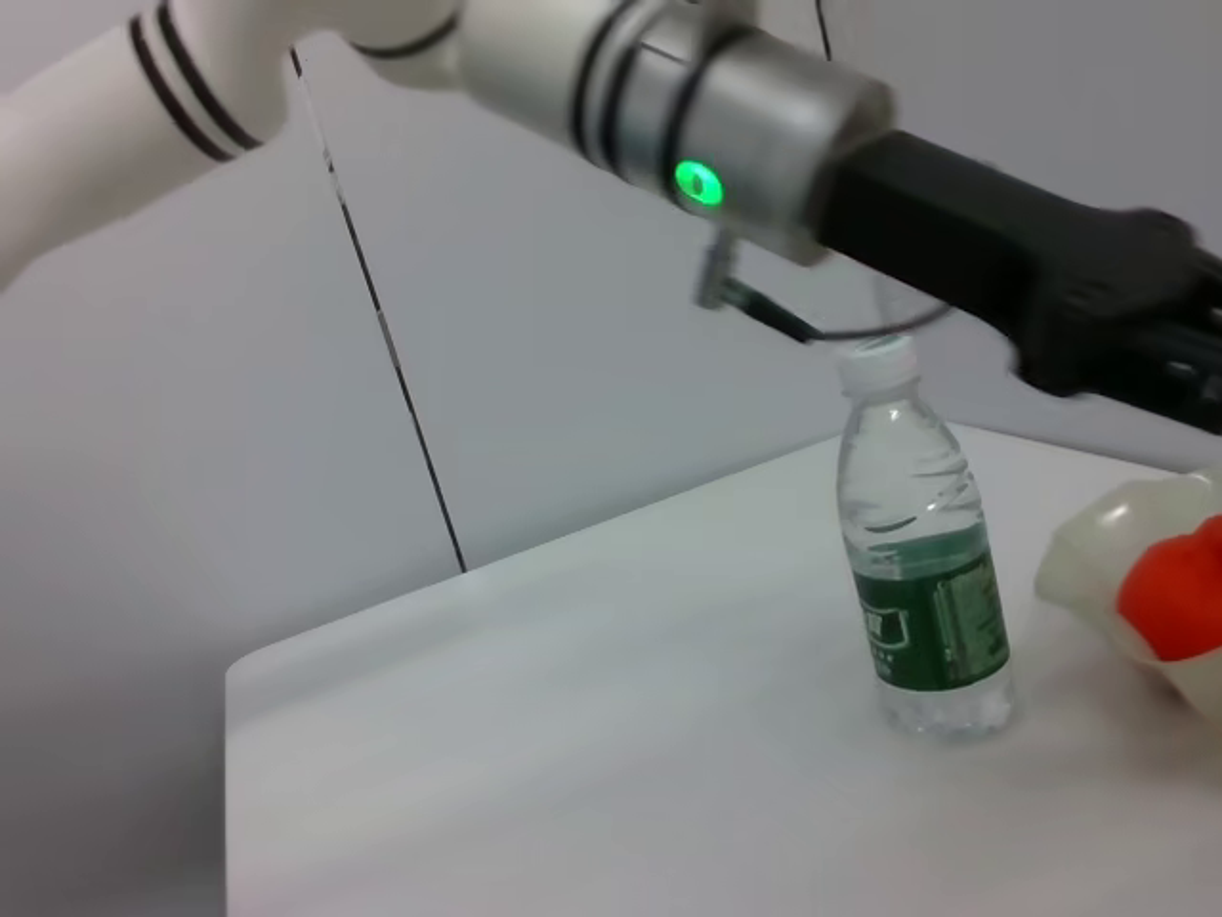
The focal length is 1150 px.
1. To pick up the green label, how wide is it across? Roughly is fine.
56mm
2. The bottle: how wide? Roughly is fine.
57mm
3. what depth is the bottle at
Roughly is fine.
485mm
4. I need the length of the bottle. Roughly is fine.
178mm
